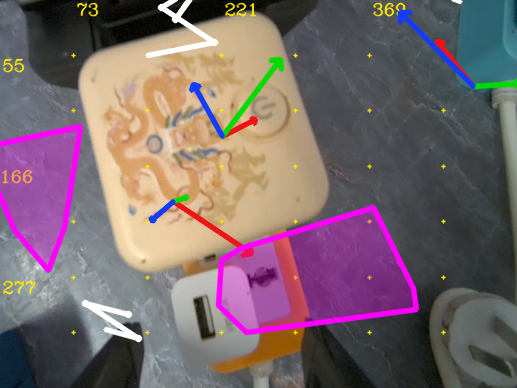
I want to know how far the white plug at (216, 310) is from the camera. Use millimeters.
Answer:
89 mm or so.
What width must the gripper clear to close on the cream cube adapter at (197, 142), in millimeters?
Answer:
Approximately 51 mm.
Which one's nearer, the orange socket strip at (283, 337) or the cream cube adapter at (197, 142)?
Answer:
The cream cube adapter, it seems.
